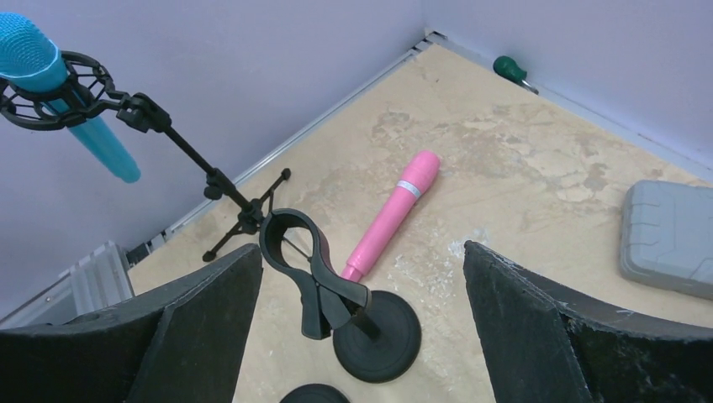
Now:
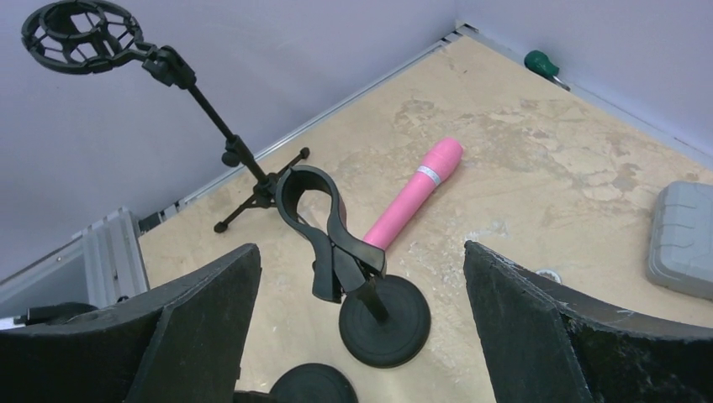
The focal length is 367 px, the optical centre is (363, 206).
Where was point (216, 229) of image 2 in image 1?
[204, 258]
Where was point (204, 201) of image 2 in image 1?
[191, 229]
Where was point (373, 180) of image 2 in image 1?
[356, 197]
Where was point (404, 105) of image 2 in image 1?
[380, 118]
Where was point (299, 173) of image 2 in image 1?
[280, 216]
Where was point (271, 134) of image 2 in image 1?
[252, 155]
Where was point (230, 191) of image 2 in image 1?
[216, 216]
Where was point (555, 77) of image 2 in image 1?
[523, 81]
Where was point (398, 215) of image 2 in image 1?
[382, 231]
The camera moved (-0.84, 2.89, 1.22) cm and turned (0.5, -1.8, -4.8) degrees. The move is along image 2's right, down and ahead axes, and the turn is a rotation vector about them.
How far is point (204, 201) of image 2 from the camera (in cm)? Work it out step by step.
Match in image 1: (191, 229)
Lens distortion: small
Corrected for the turn = (191, 229) rotated by (-0.5, 1.8, 4.8) degrees = (203, 218)
Disparity in y = 218 − 201 = 17 px
Pixels from centre = 218 − 206 = 12 px
Depth = (focal length × move down − pixels from centre × move ahead) / disparity = (367 × 2.89 − 12 × 1.22) / 17 = (1060.63 − 14.64) / 17 = 1045.99 / 17 = 61.5 cm
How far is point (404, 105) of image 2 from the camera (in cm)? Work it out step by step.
Match in image 1: (380, 118)
Lens distortion: small
Corrected for the turn = (380, 118) rotated by (-0.5, 1.8, 4.8) degrees = (399, 123)
Disparity in y = 123 − 105 = 18 px
Pixels from centre = 123 − 206 = -83 px
Depth = (focal length × move down − pixels from centre × move ahead) / disparity = (367 × 2.89 − (-83) × 1.22) / 18 = (1060.63 − (-101.26)) / 18 = 1161.89 / 18 = 64.5 cm
